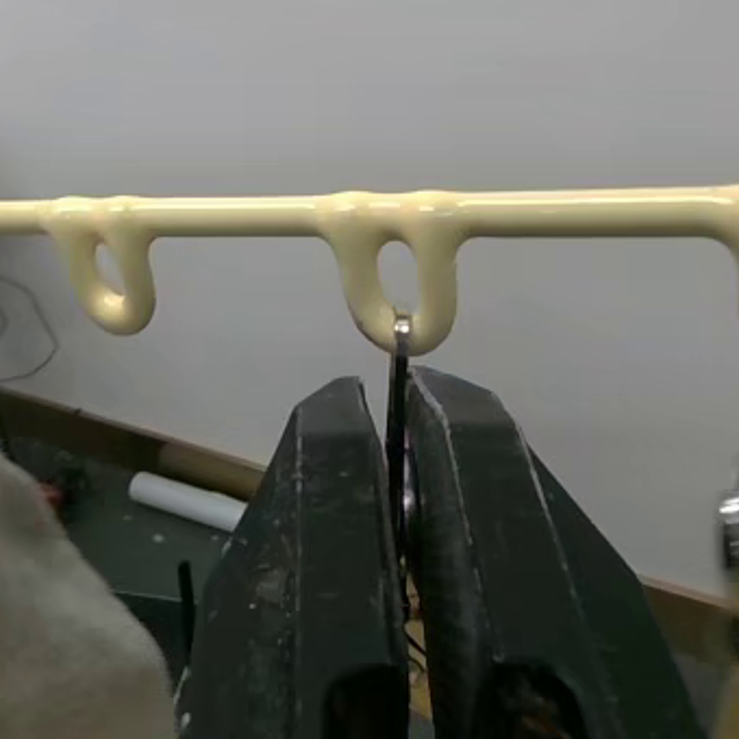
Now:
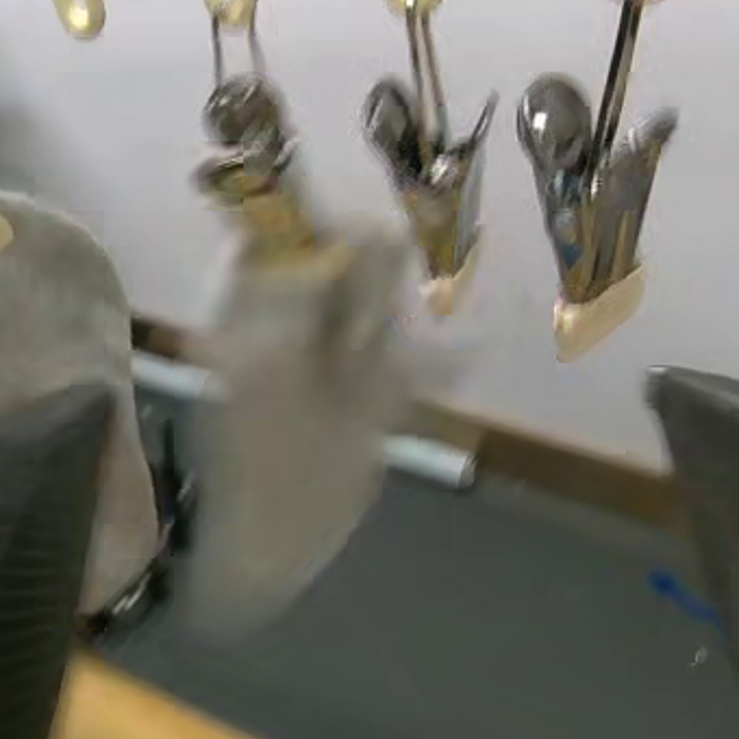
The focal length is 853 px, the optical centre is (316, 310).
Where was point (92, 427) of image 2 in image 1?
on the gripper
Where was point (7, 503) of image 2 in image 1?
on the gripper
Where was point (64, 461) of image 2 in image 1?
on the gripper
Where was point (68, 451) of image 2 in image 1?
on the gripper
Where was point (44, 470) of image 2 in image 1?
on the gripper
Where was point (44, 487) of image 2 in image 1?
on the gripper
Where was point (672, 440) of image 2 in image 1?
on the gripper
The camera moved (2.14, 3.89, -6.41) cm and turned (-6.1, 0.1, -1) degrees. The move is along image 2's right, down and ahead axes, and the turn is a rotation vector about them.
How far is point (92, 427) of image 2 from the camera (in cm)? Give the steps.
In image 1: it moves with the camera, so can't triangulate
Depth by eye ≈ 9.4 cm
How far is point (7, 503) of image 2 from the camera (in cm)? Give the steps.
In image 1: it moves with the camera, so can't triangulate
Depth by eye ≈ 7.5 cm
